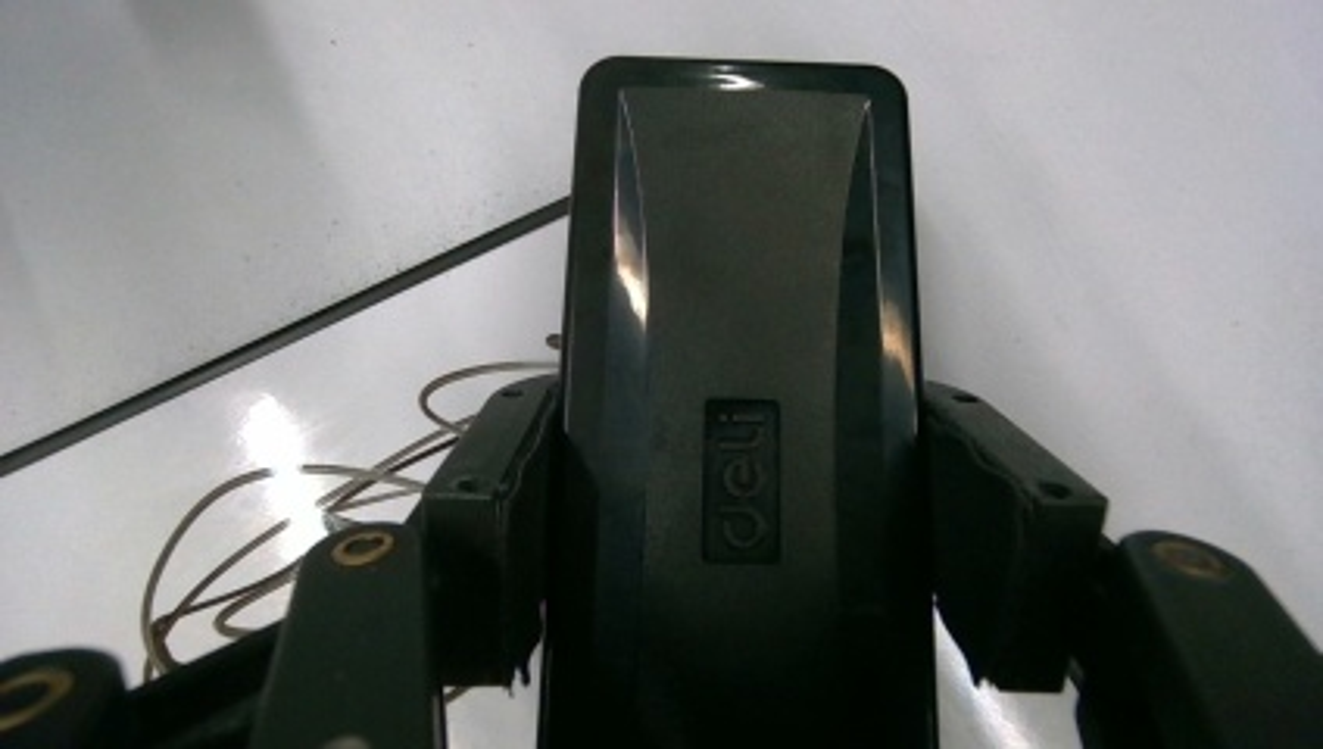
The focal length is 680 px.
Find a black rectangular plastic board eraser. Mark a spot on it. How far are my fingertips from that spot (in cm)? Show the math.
Where the fingertips would meet: at (714, 413), depth: about 11.2 cm
Black rectangular plastic board eraser: at (741, 588), depth: about 7.5 cm
Forward = object depth - fingertip depth = 7.5 - 11.2 = -3.7 cm
Right of the fingertips: about 0.0 cm
Down from the fingertips: about 1.7 cm
Total distance = sqrt(forward^2 + right^2 + down^2) = sqrt((-3.7)^2 + 0.0^2 + 1.7^2) = 4.1 cm
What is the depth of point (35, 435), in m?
0.117
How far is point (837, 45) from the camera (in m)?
0.144
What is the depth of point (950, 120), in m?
0.142
